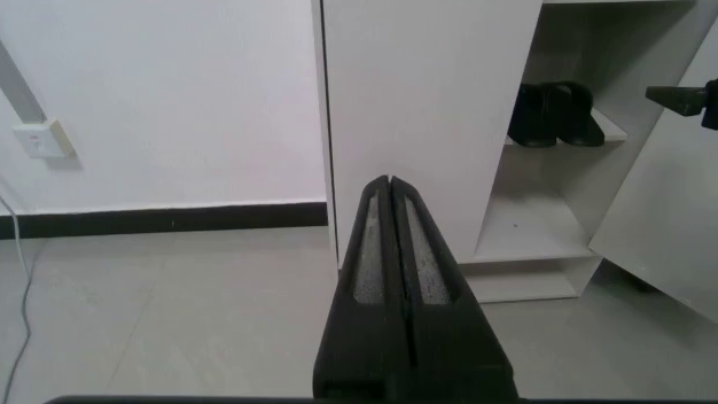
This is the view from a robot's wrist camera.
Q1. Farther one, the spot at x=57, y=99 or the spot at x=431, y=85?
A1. The spot at x=57, y=99.

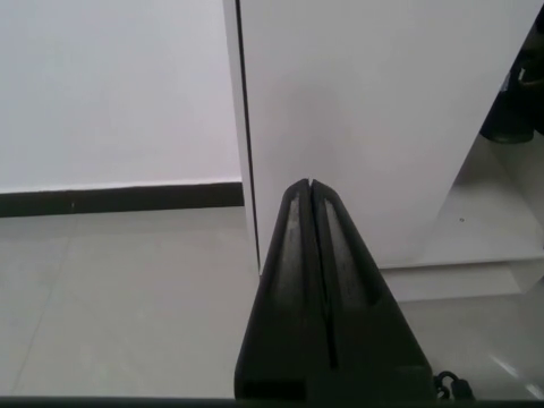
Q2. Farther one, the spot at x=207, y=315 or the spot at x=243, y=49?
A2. The spot at x=207, y=315.

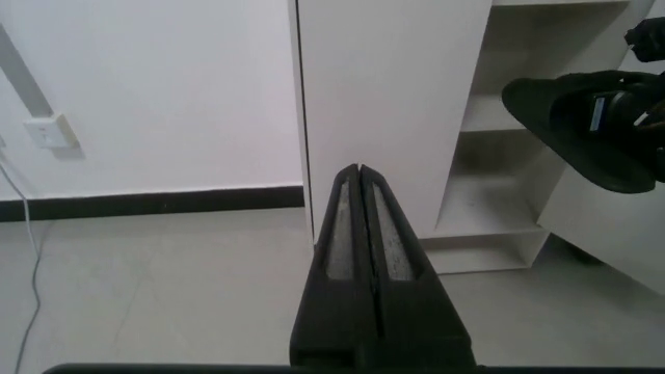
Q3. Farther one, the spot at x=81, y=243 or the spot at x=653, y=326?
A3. The spot at x=81, y=243.

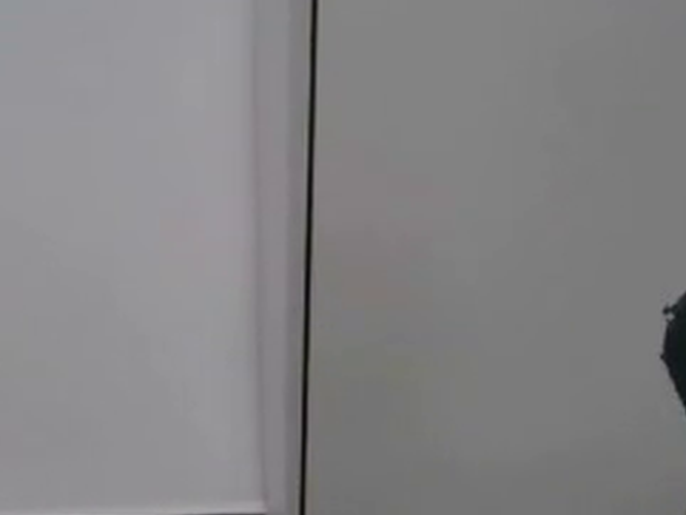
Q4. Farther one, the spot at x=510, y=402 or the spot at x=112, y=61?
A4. The spot at x=112, y=61.

